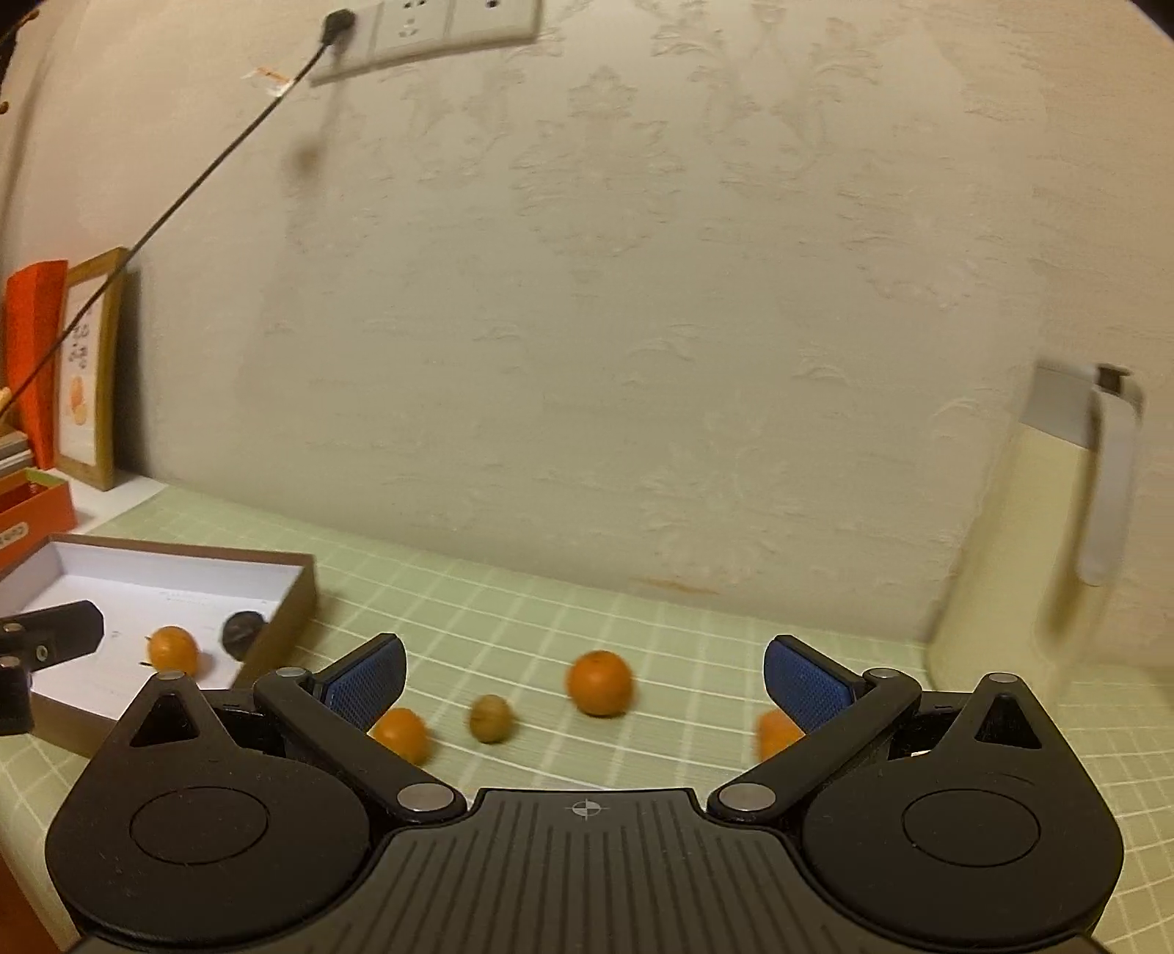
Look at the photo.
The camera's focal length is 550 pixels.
**Checking: how far is the cream thermos jug at pixel (x=1041, y=558) from my camera right now (m)? Tell me briefly.**
Maybe 0.268m.

**how wide the orange at pixel (x=601, y=687) is (m)? Tell me briefly.**
About 0.041m, judging by the image.

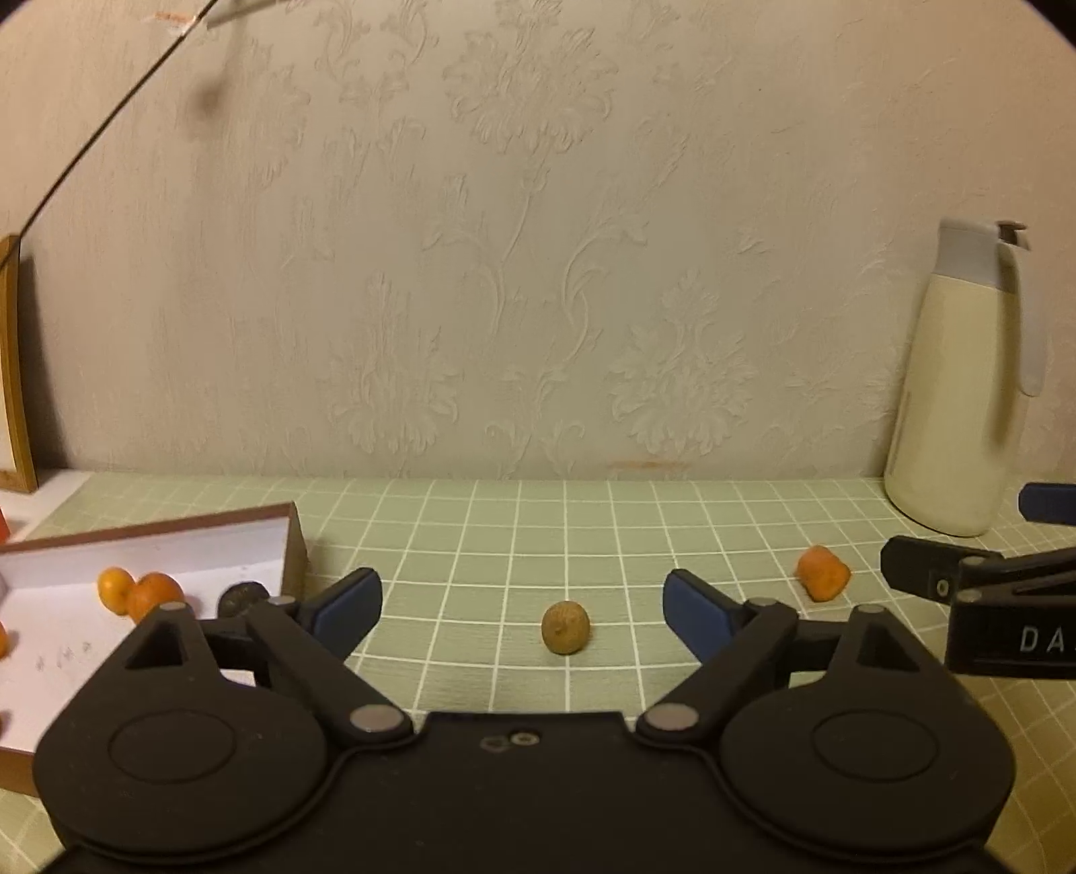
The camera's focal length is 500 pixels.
**Checking: how far is the small round tan fruit at pixel (x=565, y=623) from my camera right now (m)? Tell me briefly.**
Maybe 0.253m.

**how wide the small round tan fruit at pixel (x=565, y=623) is (m)? Tell me briefly.**
About 0.026m, judging by the image.

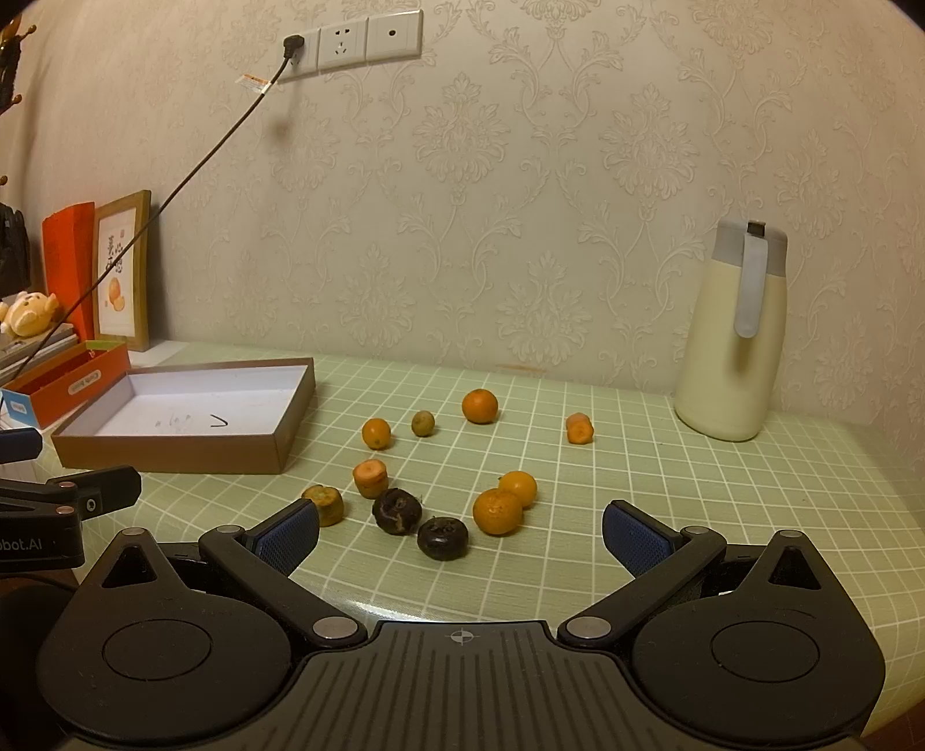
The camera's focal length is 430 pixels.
**Checking: how far is the shallow brown box at pixel (x=223, y=418) from my camera right now (m)? Tell me briefly.**
Maybe 0.500m.

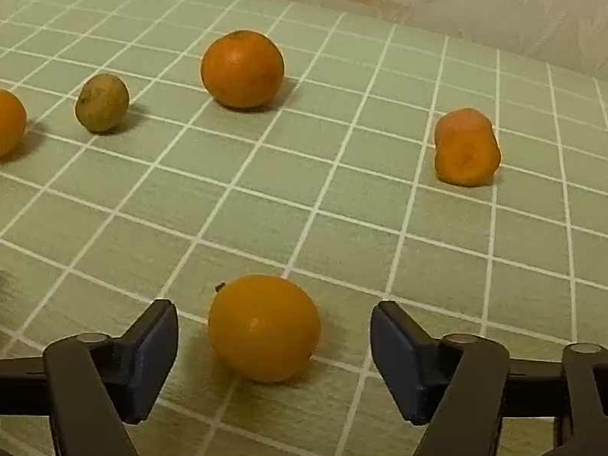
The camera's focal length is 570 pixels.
**Checking: how far is the orange at pixel (x=244, y=64) from my camera right now (m)? Tell me briefly.**
Maybe 0.278m.

